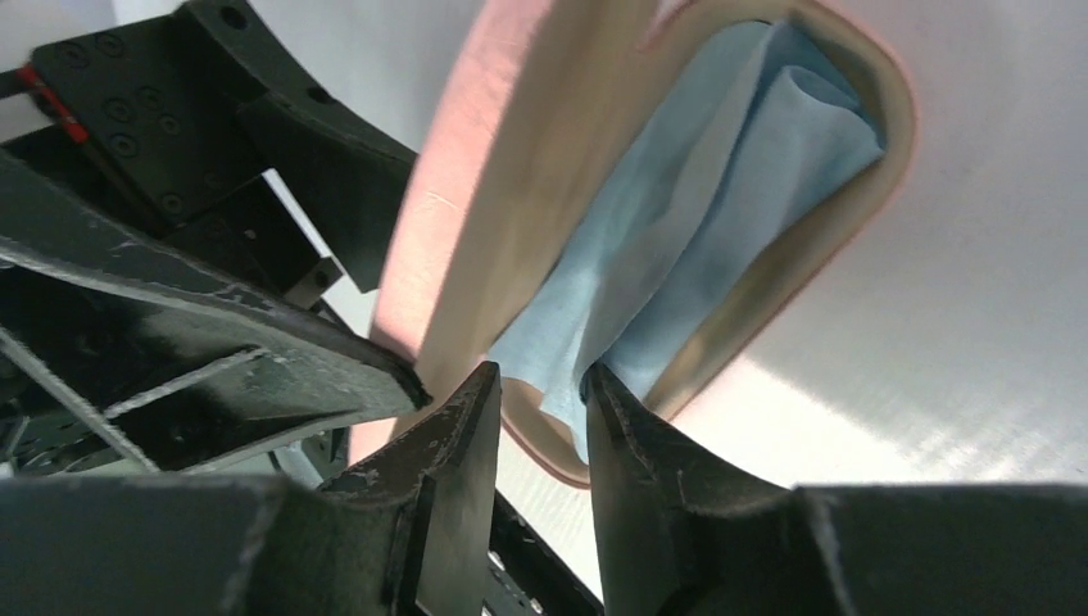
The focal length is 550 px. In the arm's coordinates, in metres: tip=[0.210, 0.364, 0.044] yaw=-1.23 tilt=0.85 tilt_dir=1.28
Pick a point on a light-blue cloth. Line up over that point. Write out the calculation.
Light-blue cloth: pixel (757, 137)
Spot straight below the gripper: (627, 323)
Error right in the picture ≈ 0.040 m
Error up in the picture ≈ 0.063 m
Picture right, in the arm's axes = (cos(yaw), sin(yaw)) = (cos(-1.23), sin(-1.23)) = (0.334, -0.942)
Picture up, in the arm's axes = (-sin(yaw), cos(yaw)) = (0.942, 0.334)
Move = error right · picture right + error up · picture up = 0.040 · (0.334, -0.942) + 0.063 · (0.942, 0.334) = (0.073, -0.017) m
New position = tip + move = (0.210, 0.364) + (0.073, -0.017) = (0.283, 0.347) m
Length of the move = √(0.073² + (-0.017)²) = 0.075 m
Lined up before the move (within 0.02 m)? 0.075 ≥ 0.02, so no
